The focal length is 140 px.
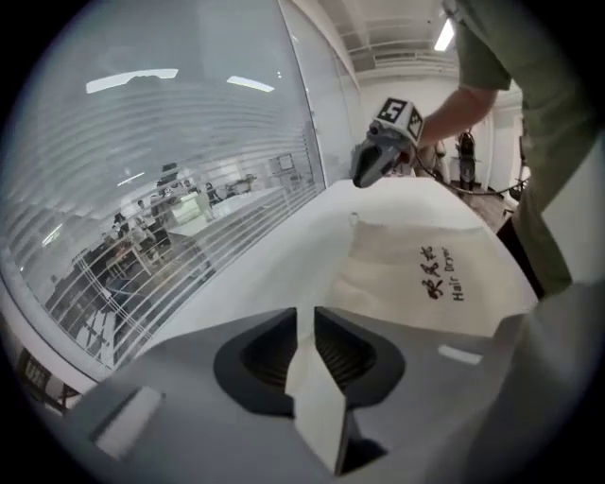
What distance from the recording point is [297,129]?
541 mm

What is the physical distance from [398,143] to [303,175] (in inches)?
18.22

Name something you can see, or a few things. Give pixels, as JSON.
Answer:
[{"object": "bag", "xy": [444, 273]}]

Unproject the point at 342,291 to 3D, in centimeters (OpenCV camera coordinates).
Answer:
(5.6, 7.3, 19.4)

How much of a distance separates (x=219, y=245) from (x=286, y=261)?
0.556 ft

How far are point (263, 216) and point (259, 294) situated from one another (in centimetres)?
26.8

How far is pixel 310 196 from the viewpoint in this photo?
2.179ft

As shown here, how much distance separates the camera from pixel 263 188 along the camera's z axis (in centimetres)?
42.8

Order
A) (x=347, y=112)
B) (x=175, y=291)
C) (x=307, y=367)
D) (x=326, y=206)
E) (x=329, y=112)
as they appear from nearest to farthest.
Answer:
1. (x=307, y=367)
2. (x=175, y=291)
3. (x=326, y=206)
4. (x=329, y=112)
5. (x=347, y=112)

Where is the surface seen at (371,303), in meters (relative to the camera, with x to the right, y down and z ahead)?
(0.085, 0.080, 0.162)

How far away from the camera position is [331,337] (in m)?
0.08

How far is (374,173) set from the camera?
243 mm

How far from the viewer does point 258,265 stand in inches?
11.79

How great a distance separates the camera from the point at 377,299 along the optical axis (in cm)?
16.4

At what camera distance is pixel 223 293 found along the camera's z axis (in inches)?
9.56

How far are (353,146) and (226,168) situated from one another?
4.843ft

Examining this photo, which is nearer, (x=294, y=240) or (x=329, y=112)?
(x=294, y=240)

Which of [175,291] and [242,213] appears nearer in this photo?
[175,291]
